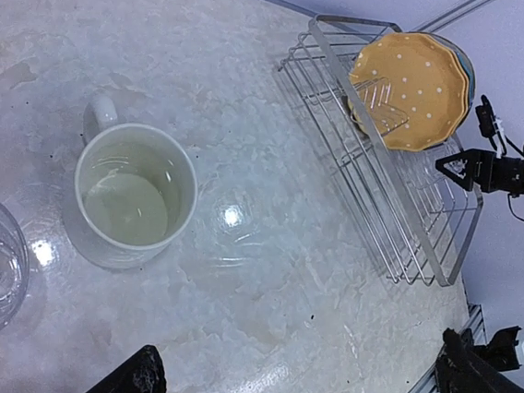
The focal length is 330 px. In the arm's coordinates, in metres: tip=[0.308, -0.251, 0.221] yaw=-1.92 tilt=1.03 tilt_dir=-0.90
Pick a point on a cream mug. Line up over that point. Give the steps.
Cream mug: pixel (131, 202)
Going straight down, the gripper lands at: (138, 332)
Error right in the image ≈ -0.019 m
Error up in the image ≈ 0.113 m
Image right, in the arm's axes = (cos(yaw), sin(yaw)) = (cos(-1.92), sin(-1.92)) = (-0.342, -0.940)
Image up, in the arm's axes = (-sin(yaw), cos(yaw)) = (0.940, -0.342)
Move = error right × image right + error up × image up = -0.019 × (-0.342, -0.940) + 0.113 × (0.940, -0.342) = (0.113, -0.021) m
Target = tip + move = (0.308, -0.251) + (0.113, -0.021) = (0.421, -0.272) m
Distance to move = √(0.113² + (-0.021)²) = 0.115 m
Lined up before moving (within 0.02 m)? 0.115 ≥ 0.02, so no
